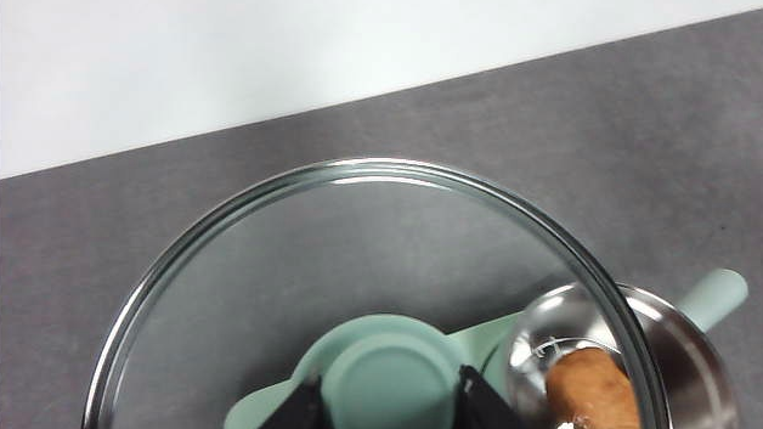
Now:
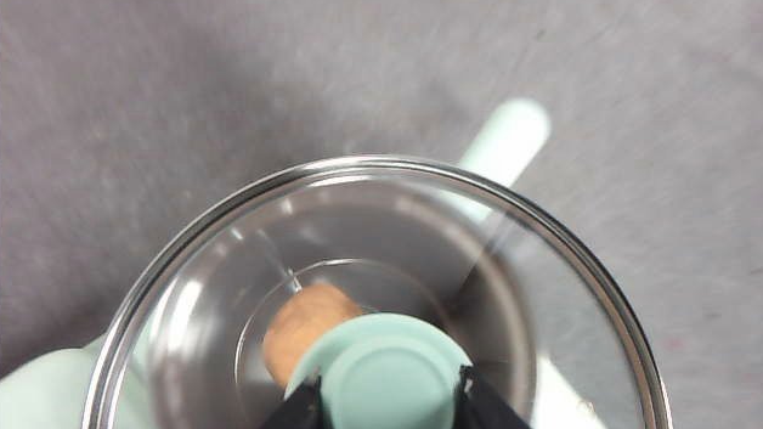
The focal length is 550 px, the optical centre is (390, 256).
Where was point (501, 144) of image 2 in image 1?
[716, 294]
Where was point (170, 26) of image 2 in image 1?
[467, 159]
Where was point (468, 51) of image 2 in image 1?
[668, 225]
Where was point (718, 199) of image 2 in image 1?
out of view
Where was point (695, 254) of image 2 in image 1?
out of view
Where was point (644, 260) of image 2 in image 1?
out of view
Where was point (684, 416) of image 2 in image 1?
out of view
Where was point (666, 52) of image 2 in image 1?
out of view
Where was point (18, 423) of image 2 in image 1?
hidden
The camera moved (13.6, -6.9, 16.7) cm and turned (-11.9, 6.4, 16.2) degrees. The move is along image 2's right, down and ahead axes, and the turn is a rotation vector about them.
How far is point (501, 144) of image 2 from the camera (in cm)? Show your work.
Match in image 1: (716, 294)
Lens distortion: small
Corrected for the turn = (716, 294) rotated by (11.9, -6.4, -16.2) degrees = (627, 100)
Shift in x = 627 − 501 = 126 px
Pixels from centre = 627 − 390 = 237 px
Depth = (focal length × move right − pixels from centre × move ahead) ÷ shift = (550 × 13.6 − 237 × 16.7) ÷ 126 = (7480 − 3957.9) ÷ 126 = 3522.1 ÷ 126 = 28.0 cm
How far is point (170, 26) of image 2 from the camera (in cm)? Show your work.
Match in image 1: (467, 159)
Lens distortion: small
Corrected for the turn = (467, 159) rotated by (11.9, -6.4, -16.2) degrees = (360, 27)
Shift in x = 360 − 170 = 190 px
Pixels from centre = 360 − 390 = -30 px
Depth = (focal length × move right − pixels from centre × move ahead) ÷ shift = (550 × 13.6 − (-30) × 16.7) ÷ 190 = (7480 − (-501)) ÷ 190 = 7981 ÷ 190 = 42.0 cm
